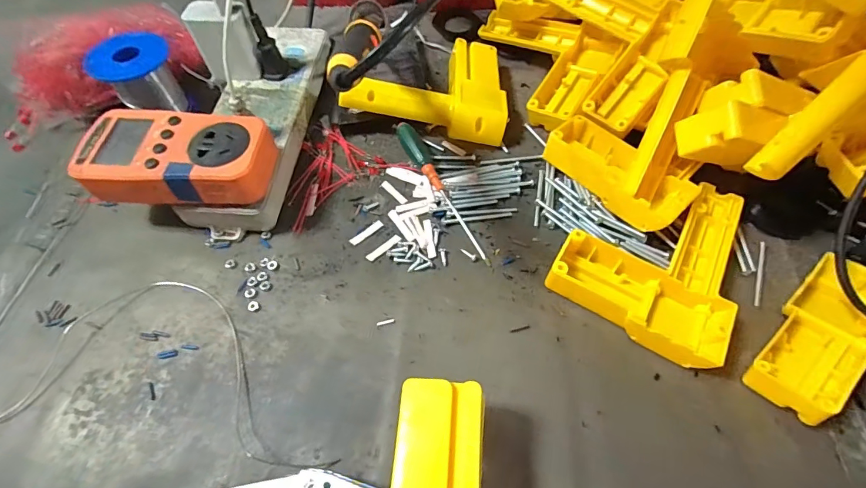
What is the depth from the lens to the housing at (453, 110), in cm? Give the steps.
Edge pixels: (338, 94), (503, 138)
Real size parallel to the image plane ≈ 15.9 cm
Apparent size = sqrt((503 - 338)^2 + (138 - 94)^2) = 171 px
Focal length ≈ 410 px
Depth = focal length * real size / apparent size = 410 * 15.9 / 171 = 38.1 cm
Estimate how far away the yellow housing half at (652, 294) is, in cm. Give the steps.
Edge pixels: (544, 280), (723, 280)
Real size parallel to the image plane ≈ 13.2 cm
Apparent size = 723 - 544 = 179 px
Depth = focal length * real size / apparent size = 410 * 13.2 / 179 = 30.2 cm
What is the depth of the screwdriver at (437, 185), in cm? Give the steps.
Edge pixels: (399, 124), (489, 264)
Real size parallel to the image plane ≈ 13.7 cm
Apparent size = sqrt((489 - 399)^2 + (264 - 124)^2) = 166 px
Depth = focal length * real size / apparent size = 410 * 13.7 / 166 = 33.8 cm
